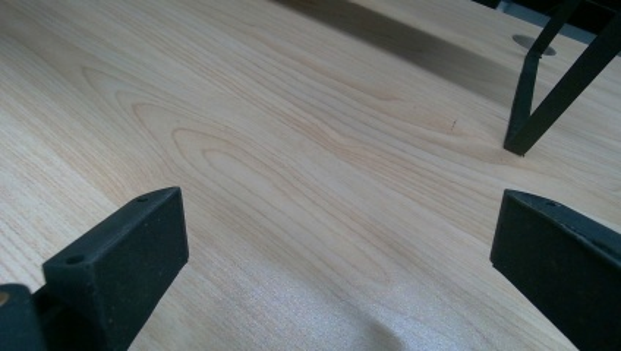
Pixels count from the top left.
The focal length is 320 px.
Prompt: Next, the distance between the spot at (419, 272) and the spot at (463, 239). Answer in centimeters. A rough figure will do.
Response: 2 centimeters

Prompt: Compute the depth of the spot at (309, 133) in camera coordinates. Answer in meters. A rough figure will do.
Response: 0.12 meters

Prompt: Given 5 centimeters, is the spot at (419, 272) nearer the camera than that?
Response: No

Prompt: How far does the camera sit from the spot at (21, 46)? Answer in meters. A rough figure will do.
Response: 0.13 meters

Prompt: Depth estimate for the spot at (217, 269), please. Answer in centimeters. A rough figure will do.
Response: 8 centimeters

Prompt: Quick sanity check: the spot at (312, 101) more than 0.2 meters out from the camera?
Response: No

